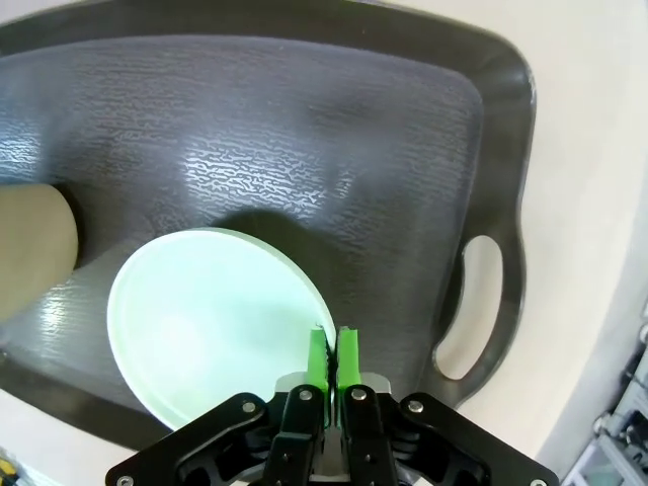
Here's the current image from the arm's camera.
1. Which is nearer in depth, the tray at (305, 152) or the spot at pixel (591, 428)?
The tray at (305, 152), it seems.
2. Give me the range from the camera to the mint green bowl at (204, 324).
6.5 inches or so.
3. What distance separates the spot at pixel (358, 169) from the camera?
About 7.2 inches.
4. How much is the distance from the tray at (305, 152) to the mint green bowl at (204, 324)?
It's about 3.9 inches.
